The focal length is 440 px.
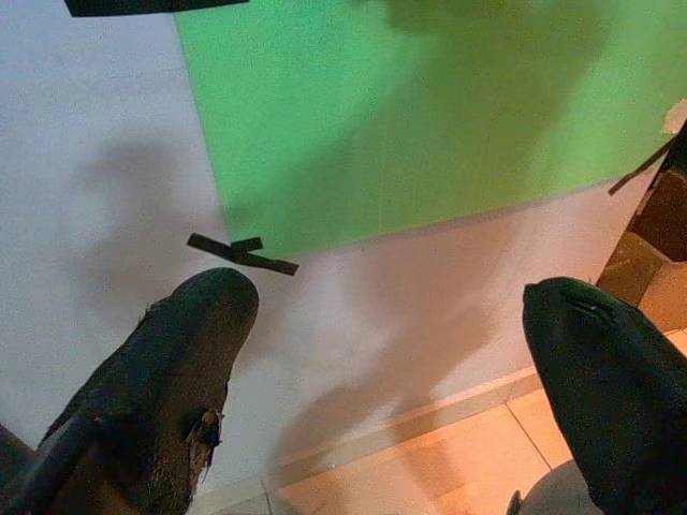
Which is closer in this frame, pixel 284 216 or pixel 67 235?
pixel 67 235

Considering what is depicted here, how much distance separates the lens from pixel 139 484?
0.197 ft

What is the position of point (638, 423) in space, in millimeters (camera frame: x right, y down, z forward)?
(43, 25, 66)

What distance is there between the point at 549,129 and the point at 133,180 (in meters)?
0.434

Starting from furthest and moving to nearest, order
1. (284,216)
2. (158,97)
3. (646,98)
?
(646,98) → (284,216) → (158,97)

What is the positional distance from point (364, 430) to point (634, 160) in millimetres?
639

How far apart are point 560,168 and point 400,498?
643mm

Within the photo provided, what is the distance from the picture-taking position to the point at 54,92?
303 mm

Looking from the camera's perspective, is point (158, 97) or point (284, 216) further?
point (284, 216)

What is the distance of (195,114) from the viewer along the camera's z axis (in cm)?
34.5

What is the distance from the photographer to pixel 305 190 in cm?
42.7

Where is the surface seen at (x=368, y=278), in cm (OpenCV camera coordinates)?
(2.7, 2.7, 55.2)

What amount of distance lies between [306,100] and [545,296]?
318 mm

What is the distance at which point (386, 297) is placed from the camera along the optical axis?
593 mm

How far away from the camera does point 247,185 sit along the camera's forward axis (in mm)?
402

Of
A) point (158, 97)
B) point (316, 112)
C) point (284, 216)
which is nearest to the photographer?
point (158, 97)

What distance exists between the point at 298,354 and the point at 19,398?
1.033 feet

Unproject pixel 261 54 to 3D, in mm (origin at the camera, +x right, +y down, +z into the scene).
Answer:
(-65, -153, 333)

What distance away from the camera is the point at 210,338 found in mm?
78

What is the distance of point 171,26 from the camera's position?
30.1cm

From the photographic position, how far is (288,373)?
62.7cm

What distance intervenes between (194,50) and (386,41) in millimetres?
151

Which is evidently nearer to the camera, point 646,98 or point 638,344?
point 638,344
